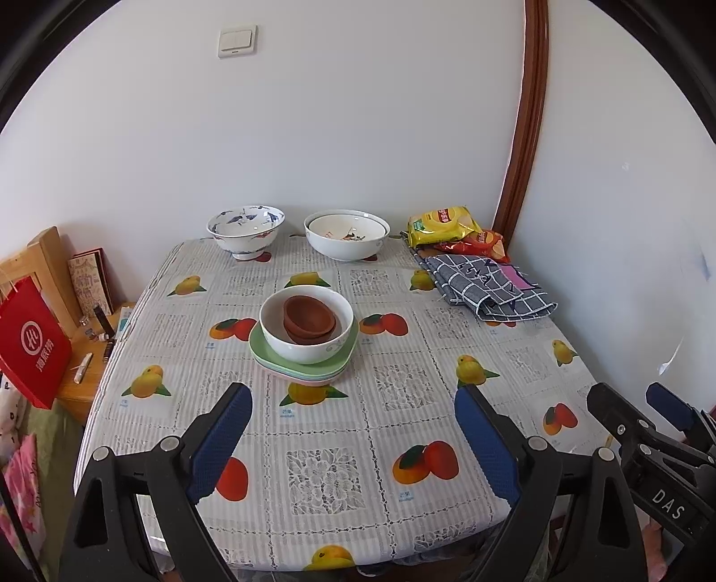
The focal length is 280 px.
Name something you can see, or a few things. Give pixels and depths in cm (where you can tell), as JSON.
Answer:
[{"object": "folded checked cloth", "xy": [488, 286]}, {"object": "fruit-print tablecloth", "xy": [331, 475], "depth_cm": 26.2}, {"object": "large white bowl", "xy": [347, 234]}, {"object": "red paper bag", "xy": [31, 345]}, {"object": "blue-patterned bowl", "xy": [245, 232]}]

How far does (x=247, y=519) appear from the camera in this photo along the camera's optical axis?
208mm

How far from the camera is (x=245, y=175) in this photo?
58.6cm

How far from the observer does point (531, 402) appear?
1.140 ft

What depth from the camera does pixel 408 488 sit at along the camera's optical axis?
0.26 metres

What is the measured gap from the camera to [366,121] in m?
0.56

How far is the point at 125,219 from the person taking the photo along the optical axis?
548 mm

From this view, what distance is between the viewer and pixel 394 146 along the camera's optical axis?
0.61 metres

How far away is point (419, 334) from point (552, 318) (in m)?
0.50

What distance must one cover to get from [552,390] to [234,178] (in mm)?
819

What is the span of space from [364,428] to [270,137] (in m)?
0.64

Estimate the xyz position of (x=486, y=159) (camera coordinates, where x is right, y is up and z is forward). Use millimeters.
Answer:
(394, 452, 659)

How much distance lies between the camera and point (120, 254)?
60.2 cm

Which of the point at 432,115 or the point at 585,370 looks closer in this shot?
the point at 585,370

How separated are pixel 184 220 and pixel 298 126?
1.256 feet

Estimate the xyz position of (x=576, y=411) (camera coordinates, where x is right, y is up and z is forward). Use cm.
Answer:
(37.8, -16.8, 33.1)

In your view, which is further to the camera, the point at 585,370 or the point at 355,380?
the point at 585,370
